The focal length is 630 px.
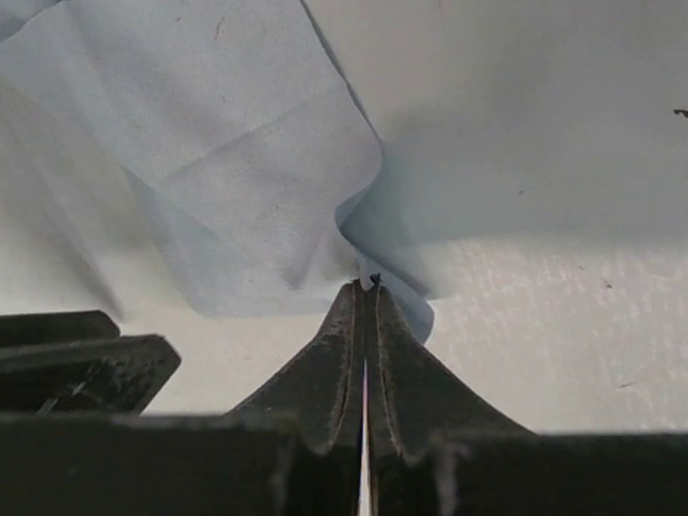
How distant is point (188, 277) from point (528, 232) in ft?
0.37

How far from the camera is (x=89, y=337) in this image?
0.22 metres

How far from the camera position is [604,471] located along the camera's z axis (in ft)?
0.10

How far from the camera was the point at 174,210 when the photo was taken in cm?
19.5

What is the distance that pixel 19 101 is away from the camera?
0.660ft

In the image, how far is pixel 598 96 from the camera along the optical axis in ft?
0.41

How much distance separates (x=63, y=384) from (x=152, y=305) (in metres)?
0.05

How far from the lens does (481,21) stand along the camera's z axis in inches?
5.01

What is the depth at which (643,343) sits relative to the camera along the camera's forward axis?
14.7 cm

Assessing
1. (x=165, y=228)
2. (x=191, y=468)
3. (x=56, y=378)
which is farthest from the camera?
(x=165, y=228)

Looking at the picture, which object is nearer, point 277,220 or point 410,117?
point 410,117

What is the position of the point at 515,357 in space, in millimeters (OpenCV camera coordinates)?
(45, 26, 166)

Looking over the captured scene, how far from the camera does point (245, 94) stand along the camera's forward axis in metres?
0.16

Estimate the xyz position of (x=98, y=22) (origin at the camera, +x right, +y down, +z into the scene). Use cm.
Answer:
(-6.7, -6.5, 17.1)

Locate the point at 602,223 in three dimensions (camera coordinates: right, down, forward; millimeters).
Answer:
(58, -8, 137)

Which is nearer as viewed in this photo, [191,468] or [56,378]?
[191,468]

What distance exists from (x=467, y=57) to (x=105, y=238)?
14.0 centimetres

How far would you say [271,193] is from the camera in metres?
0.17

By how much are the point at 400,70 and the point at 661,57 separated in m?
0.05

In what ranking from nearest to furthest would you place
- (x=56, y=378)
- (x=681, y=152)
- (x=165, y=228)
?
(x=681, y=152) → (x=56, y=378) → (x=165, y=228)

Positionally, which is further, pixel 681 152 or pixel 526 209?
pixel 526 209

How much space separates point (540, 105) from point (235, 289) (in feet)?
0.36

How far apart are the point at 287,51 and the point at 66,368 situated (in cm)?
10.3
